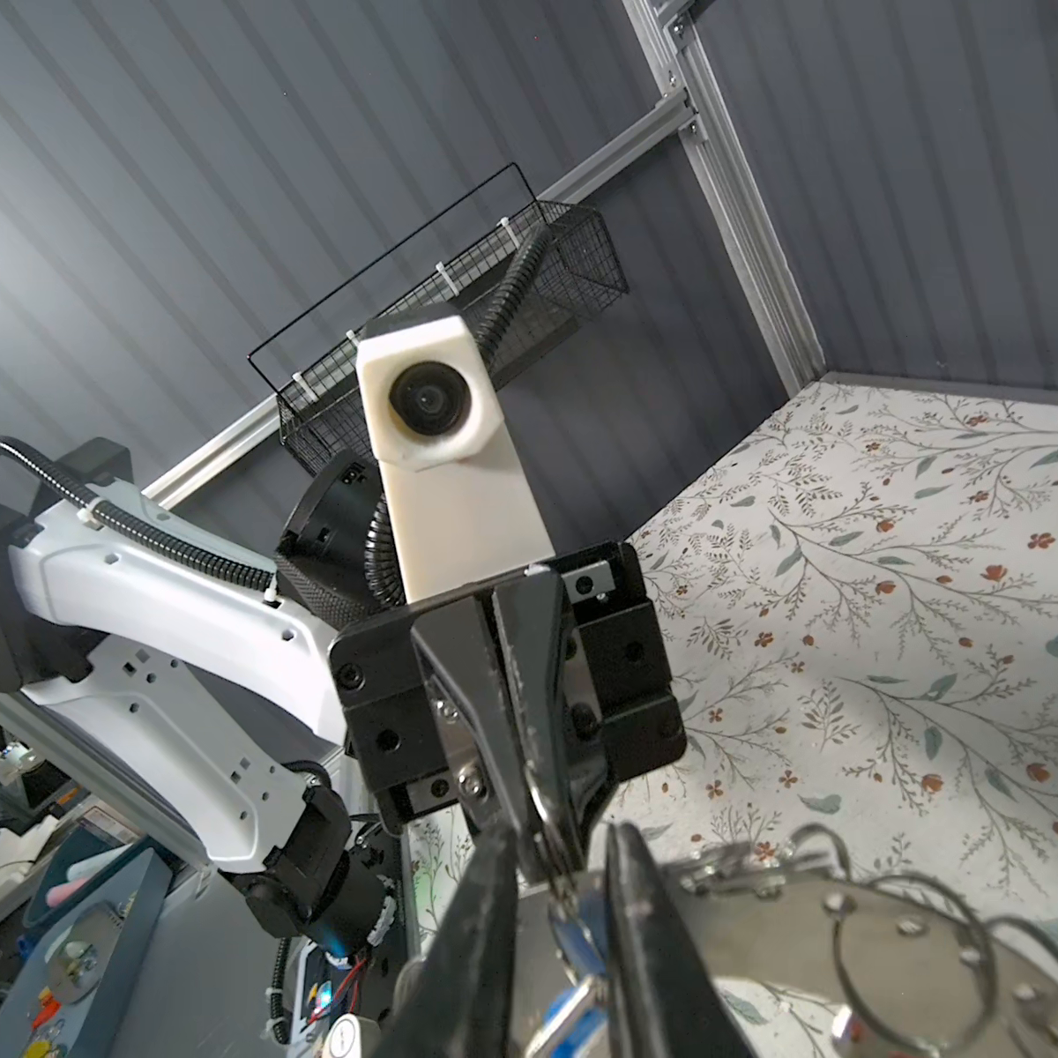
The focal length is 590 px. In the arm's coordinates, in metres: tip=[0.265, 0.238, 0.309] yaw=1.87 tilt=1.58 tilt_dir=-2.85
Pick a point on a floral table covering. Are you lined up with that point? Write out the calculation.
Floral table covering: at (1053, 644)
Where the gripper would land if it went straight down: below the picture
Error right in the picture ≈ 0.204 m
Error up in the picture ≈ 0.241 m
Picture right, in the arm's axes = (cos(yaw), sin(yaw)) = (cos(1.87), sin(1.87)) = (-0.295, 0.956)
Picture up, in the arm's axes = (-sin(yaw), cos(yaw)) = (-0.956, -0.295)
Move = error right × picture right + error up × picture up = 0.204 × (-0.295, 0.956) + 0.241 × (-0.956, -0.295) = (-0.291, 0.124) m
New position = tip + move = (0.265, 0.238) + (-0.291, 0.124) = (-0.026, 0.362) m
Length of the move = √((-0.291)² + 0.124²) = 0.316 m
Lined up (within 0.02 m)? 0.316 ≥ 0.02, so no
